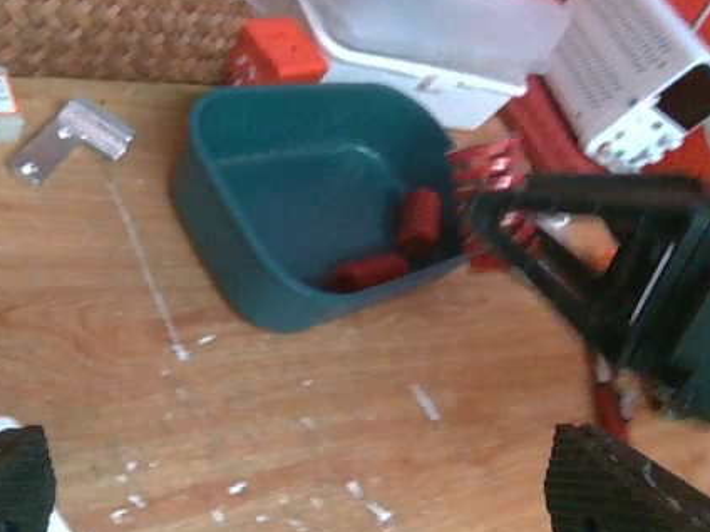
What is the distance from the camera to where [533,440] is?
48.8cm

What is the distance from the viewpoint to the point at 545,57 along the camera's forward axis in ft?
2.10

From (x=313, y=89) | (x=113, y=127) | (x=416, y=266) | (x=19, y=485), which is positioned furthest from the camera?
(x=416, y=266)

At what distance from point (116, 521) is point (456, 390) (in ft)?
0.83

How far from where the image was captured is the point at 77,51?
396 millimetres

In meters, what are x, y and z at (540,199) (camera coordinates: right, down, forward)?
(0.067, -0.024, 0.244)

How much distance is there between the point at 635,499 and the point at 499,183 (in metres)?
0.19

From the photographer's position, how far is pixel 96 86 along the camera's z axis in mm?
433

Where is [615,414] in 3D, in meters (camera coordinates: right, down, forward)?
(0.203, 0.115, 0.538)

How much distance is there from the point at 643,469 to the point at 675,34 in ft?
2.29

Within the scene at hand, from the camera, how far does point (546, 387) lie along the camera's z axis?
0.53 metres

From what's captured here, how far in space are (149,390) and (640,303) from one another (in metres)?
0.24

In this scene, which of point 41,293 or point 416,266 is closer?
point 41,293

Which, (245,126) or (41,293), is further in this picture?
(245,126)

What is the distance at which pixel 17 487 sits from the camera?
0.271 ft

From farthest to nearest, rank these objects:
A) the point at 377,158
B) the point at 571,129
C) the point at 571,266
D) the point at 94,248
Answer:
1. the point at 571,129
2. the point at 377,158
3. the point at 94,248
4. the point at 571,266

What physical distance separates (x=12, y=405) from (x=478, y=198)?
0.754 ft

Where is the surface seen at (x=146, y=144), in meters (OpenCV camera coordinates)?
(-0.143, -0.083, 0.433)

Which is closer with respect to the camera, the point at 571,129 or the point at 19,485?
the point at 19,485

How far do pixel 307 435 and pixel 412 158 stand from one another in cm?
26.7

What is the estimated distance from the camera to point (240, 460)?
34.7cm

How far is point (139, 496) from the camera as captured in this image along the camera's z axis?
12.10 inches

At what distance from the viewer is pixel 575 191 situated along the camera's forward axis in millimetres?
238
